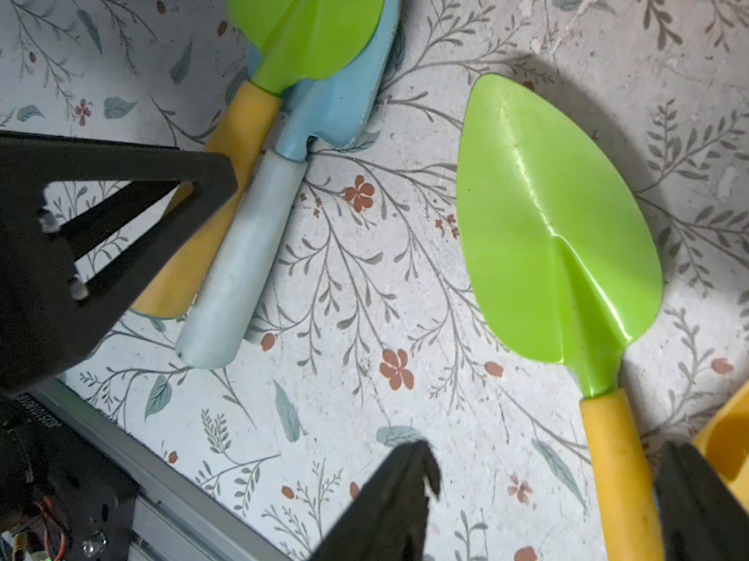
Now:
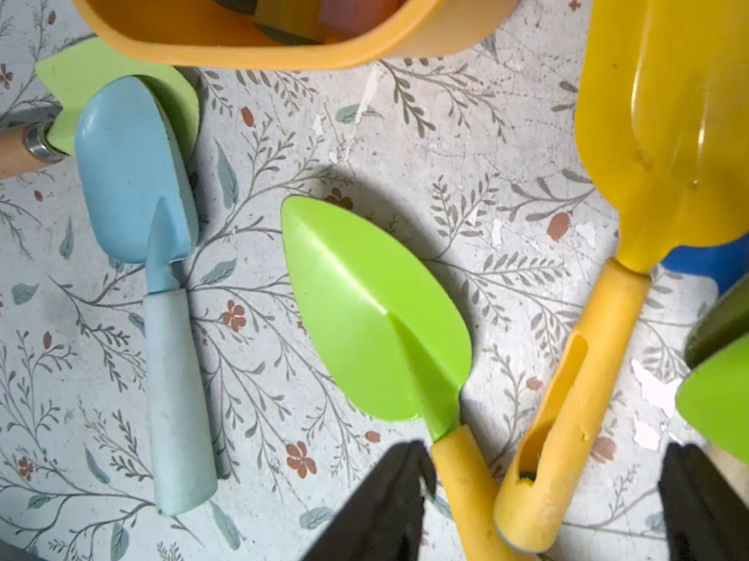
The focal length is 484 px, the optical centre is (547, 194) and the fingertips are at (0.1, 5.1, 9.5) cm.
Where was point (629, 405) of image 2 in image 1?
out of view
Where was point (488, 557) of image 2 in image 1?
[639, 546]
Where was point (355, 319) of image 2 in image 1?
[516, 233]
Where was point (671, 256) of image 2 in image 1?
out of view
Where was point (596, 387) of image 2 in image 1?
out of view
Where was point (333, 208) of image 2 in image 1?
[541, 100]
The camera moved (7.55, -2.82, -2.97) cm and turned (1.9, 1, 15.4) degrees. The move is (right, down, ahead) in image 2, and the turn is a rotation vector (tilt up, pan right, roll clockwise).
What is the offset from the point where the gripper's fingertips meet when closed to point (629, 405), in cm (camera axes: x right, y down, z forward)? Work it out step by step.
Match in image 1: out of view, so can't triangulate
Estimated depth ~ 18.3 cm
Right of the camera ~ 3.1 cm
Down from the camera ~ 7.5 cm
Offset = (right, down, depth) - fingertips = (3.1, 7.5, 18.3) - (0.1, 5.1, 9.5) = (3.0, 2.4, 8.8) cm
Between the fingers? no
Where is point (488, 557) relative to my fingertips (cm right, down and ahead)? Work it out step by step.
Match in image 1: (639, 546)
Lens distortion: small
With the camera's turn undone = (639, 546) rotated by (-1.9, -1, -15.4) degrees = (726, 532)
Shift in x = 726 - 488 = 238 px
Pixels from centre = 726 - 547 = 179 px
Depth = (focal length * move right - pixels from centre * move ahead) / shift = (484 * 7.55 - 179 * (-2.97)) / 238 = (3654.2 - (-531.63)) / 238 = 4185.83 / 238 = 17.6 cm
Right of the camera ~ -2.2 cm
Down from the camera ~ 12.4 cm
Offset = (right, down, depth) - fingertips = (-2.2, 12.4, 17.6) - (0.1, 5.1, 9.5) = (-2.3, 7.3, 8.1) cm
Between the fingers? no
